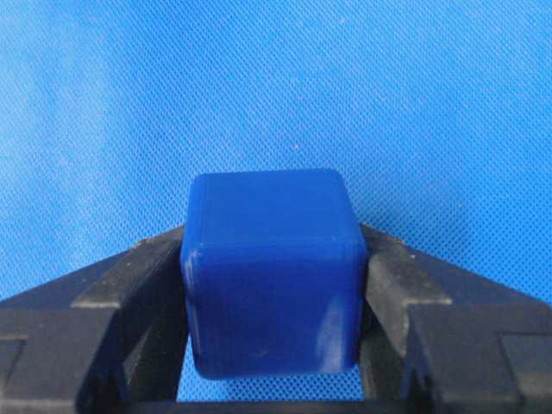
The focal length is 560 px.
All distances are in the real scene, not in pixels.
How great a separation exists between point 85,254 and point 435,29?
0.437ft

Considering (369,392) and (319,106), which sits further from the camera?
(319,106)

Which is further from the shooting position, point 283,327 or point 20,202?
point 20,202

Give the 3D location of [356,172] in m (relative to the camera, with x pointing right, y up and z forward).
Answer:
(0.026, 0.013, 0.176)

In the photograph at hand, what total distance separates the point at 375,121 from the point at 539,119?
0.050 m

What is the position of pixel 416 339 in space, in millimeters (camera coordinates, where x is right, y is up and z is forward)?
(23, -20, 89)

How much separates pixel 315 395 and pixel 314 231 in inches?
2.69

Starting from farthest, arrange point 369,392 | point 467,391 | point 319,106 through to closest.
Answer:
1. point 319,106
2. point 369,392
3. point 467,391

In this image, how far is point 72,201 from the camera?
18.1 centimetres

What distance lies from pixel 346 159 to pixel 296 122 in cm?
2.0

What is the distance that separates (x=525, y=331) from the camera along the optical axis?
0.081m

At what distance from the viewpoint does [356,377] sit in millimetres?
165

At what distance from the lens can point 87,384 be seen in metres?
0.079

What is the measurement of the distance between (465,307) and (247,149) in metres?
0.104

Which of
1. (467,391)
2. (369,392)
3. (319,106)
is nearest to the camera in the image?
(467,391)

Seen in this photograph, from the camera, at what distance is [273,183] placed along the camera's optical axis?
0.446ft

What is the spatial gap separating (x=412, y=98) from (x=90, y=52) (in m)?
0.107

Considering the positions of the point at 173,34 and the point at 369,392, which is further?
the point at 173,34

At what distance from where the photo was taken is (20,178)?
183 millimetres

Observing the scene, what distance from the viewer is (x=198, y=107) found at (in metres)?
0.182

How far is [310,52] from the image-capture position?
18.1 cm

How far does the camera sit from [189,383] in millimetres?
167

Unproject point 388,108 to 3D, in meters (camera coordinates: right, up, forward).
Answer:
(0.037, 0.034, 0.178)
